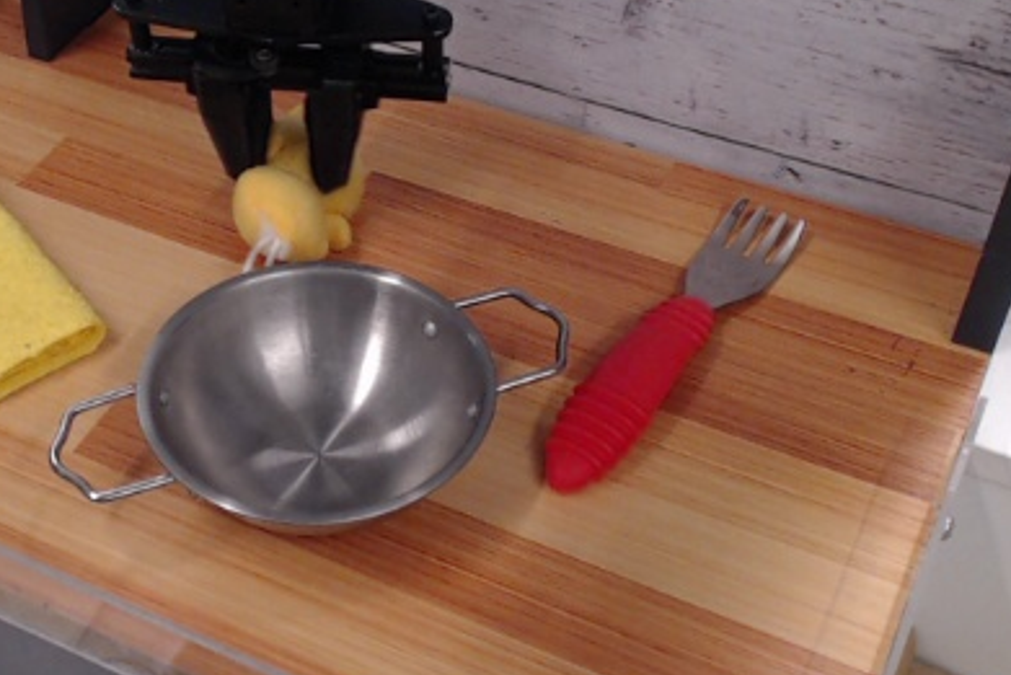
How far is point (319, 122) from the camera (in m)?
0.481
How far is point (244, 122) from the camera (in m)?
0.493
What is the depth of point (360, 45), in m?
0.473
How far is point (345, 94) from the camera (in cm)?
47.0
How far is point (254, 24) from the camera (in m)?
0.460
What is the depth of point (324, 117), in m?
0.479
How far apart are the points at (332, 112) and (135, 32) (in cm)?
6.6
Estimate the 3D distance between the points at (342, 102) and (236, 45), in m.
0.041
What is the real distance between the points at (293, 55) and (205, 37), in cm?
2.7
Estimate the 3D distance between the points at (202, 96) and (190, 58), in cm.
1.3
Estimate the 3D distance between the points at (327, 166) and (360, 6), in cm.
5.4
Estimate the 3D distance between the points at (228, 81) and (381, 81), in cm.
4.6
